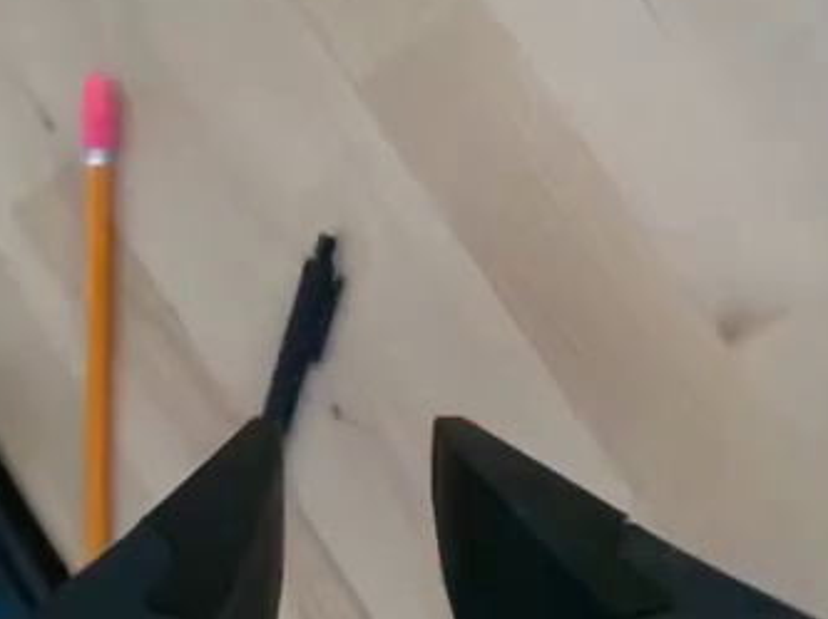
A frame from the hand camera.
How far ahead of the fingertips is the pencil, measured along the gripper's pointing direction, in inches? A rough figure will do.
Answer: 7
Does the pencil appear on the right-hand side relative to the gripper?
Answer: No.
